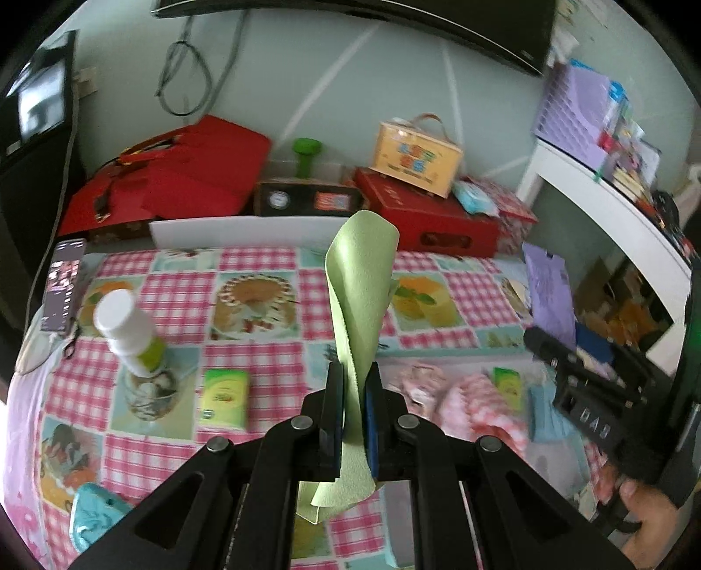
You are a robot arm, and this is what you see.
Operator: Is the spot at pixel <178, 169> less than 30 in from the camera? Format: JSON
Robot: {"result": true}
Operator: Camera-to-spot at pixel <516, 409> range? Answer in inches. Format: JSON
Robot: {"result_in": 10.3}
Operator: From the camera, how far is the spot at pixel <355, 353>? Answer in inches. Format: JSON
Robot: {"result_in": 4.5}
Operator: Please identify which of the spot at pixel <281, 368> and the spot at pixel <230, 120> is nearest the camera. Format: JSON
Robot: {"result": "spot at pixel <281, 368>"}
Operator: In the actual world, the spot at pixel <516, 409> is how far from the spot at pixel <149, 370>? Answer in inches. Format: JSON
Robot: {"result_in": 16.8}
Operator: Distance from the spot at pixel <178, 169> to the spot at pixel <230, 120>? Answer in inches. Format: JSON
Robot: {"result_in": 11.4}
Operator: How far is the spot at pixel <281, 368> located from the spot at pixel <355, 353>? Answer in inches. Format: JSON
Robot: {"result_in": 7.8}
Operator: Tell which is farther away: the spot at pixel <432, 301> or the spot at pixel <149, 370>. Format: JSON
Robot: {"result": "spot at pixel <432, 301>"}
